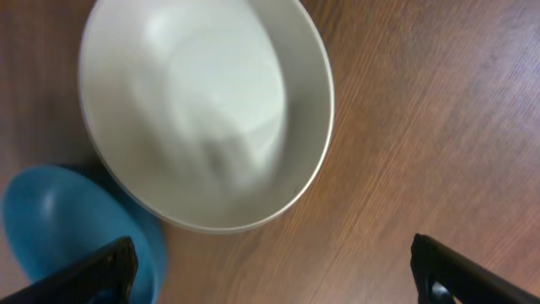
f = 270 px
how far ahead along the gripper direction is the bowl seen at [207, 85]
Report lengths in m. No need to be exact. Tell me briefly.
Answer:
0.17 metres more.
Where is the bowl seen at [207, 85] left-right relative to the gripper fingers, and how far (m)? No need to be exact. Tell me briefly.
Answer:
0.05 metres left to line up with the bowl seen at [207, 85].
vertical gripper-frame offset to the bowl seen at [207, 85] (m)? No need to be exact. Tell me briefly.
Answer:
Should be 0.02 metres up.
